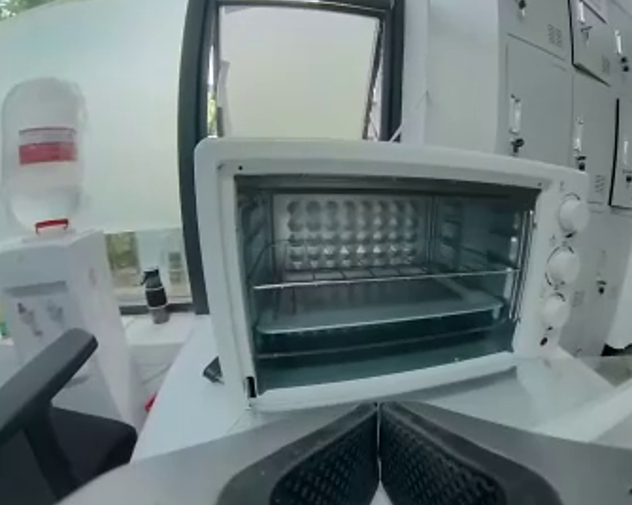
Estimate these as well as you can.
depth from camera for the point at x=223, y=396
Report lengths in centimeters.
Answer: Around 32.3 cm.
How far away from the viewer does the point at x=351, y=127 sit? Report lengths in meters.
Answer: Around 1.333 m.
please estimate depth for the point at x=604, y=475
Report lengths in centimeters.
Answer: Around 2.8 cm.
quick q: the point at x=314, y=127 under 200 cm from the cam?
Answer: Yes.
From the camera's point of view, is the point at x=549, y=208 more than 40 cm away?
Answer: No.
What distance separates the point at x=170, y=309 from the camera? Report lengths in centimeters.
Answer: Around 134.7 cm.
